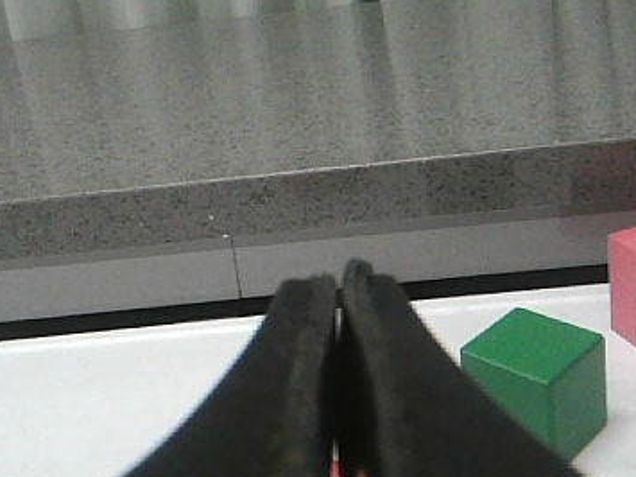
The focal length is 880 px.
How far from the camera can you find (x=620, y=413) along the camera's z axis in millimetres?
453

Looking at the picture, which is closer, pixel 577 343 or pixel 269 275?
pixel 577 343

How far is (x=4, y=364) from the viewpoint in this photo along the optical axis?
57.8 centimetres

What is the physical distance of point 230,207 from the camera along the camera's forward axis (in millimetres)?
555

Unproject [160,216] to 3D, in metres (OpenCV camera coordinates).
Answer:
(-0.100, -0.014, 0.560)

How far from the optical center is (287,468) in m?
0.075

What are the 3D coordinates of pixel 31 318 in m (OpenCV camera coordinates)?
(-0.192, 0.052, 0.608)

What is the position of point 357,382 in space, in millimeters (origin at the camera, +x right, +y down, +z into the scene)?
(4, 16, 102)

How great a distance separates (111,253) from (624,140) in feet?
1.078

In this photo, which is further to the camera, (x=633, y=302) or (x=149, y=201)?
(x=149, y=201)

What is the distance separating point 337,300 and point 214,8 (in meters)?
1.078

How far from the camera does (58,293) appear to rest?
1.961 ft

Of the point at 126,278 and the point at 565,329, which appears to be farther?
the point at 126,278

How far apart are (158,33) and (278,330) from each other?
1035mm

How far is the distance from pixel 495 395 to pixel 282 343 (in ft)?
1.109

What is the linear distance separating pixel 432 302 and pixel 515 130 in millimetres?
123

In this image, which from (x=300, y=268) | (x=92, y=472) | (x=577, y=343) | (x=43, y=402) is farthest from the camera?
(x=300, y=268)

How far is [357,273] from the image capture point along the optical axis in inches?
4.88

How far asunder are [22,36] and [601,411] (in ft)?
3.066

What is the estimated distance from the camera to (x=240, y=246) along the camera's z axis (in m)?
0.576

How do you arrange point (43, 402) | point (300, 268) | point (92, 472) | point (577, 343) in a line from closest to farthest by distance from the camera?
1. point (577, 343)
2. point (92, 472)
3. point (43, 402)
4. point (300, 268)

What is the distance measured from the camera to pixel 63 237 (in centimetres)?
57.1

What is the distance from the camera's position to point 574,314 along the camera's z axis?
54.0cm
